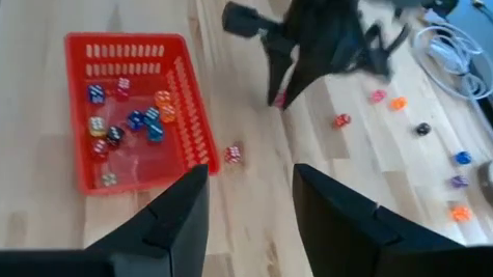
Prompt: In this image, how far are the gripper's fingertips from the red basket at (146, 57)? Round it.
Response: About 27 centimeters.

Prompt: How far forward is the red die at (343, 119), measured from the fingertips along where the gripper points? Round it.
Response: About 32 centimeters.

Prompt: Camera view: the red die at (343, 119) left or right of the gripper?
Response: Right.

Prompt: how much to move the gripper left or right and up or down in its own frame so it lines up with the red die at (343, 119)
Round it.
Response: Right by 14 centimeters, down by 10 centimeters.

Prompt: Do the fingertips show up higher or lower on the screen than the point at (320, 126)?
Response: Lower.

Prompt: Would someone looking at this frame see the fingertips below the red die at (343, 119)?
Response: Yes.

